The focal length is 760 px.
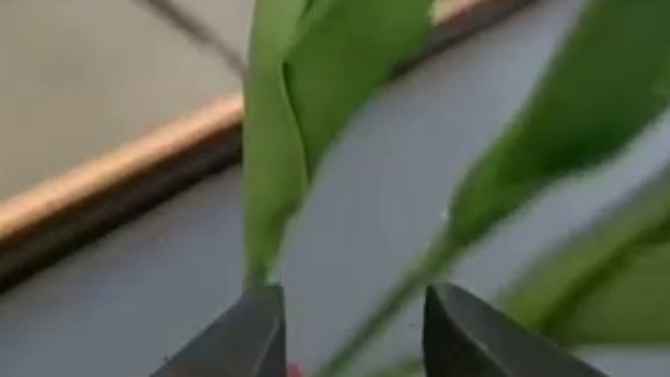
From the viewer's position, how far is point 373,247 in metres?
0.41

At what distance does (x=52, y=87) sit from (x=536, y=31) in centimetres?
129.7

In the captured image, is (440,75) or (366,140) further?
(440,75)

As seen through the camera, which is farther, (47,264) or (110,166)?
(110,166)

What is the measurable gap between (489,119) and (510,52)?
100mm

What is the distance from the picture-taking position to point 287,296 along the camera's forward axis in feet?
1.21

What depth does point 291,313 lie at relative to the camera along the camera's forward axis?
0.36 meters

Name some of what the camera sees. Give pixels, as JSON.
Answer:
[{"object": "green stems", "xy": [417, 275]}]

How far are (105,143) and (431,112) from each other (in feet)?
3.94

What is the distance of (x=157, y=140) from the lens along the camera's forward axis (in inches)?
15.65

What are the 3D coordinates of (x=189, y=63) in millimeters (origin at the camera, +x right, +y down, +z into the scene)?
(-366, -311, 1868)

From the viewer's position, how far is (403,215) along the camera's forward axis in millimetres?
434

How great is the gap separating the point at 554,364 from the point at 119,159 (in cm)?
32.9

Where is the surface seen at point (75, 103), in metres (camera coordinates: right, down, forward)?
(-0.577, -0.188, 1.639)

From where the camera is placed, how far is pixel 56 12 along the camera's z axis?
6.078 ft

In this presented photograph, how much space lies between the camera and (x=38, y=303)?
0.32 m

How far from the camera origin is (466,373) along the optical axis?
87mm

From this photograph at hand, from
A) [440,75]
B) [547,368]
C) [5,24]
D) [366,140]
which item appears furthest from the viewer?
[5,24]
